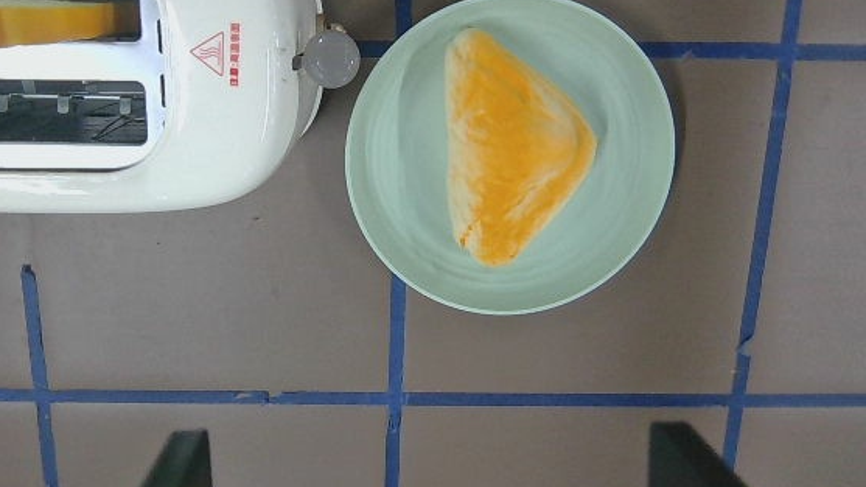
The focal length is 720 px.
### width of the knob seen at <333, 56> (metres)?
0.024m

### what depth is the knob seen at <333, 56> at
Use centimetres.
30.7cm

